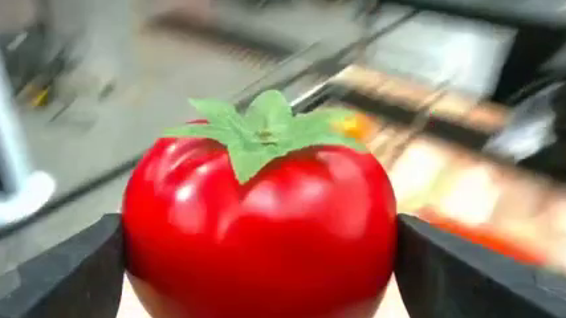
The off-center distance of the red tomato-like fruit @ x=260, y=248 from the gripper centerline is 2 mm left.
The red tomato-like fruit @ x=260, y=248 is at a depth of 86 mm.
